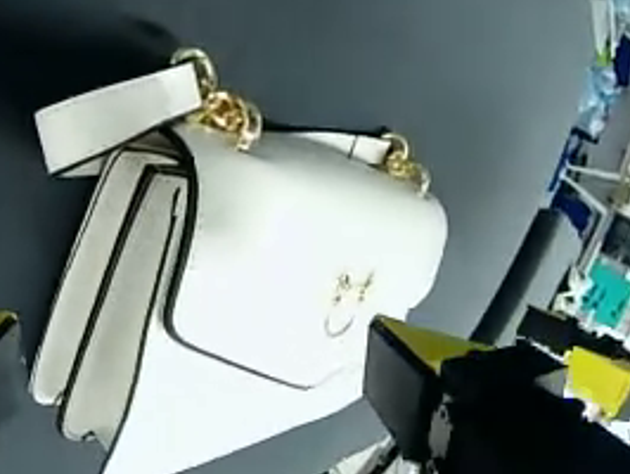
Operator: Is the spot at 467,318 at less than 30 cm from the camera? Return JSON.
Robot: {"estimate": false}
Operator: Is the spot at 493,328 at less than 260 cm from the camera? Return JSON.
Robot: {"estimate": true}
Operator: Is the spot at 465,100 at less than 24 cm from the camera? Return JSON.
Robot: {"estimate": false}
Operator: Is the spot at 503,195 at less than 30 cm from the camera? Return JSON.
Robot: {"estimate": false}
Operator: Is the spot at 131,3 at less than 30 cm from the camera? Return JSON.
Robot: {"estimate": true}
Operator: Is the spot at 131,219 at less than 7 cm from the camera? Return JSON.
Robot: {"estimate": false}
